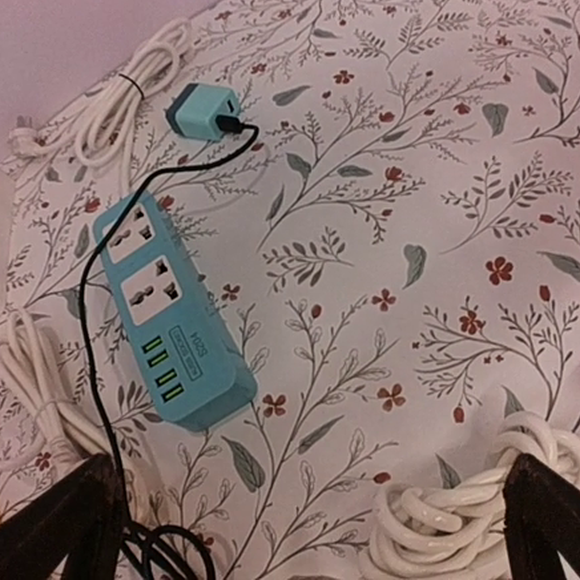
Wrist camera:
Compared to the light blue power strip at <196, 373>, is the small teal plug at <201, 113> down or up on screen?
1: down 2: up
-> 2
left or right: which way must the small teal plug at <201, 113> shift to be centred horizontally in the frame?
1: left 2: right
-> 2
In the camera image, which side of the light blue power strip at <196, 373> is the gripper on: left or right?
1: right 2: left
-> 1
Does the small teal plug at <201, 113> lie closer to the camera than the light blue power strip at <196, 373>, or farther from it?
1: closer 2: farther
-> 2
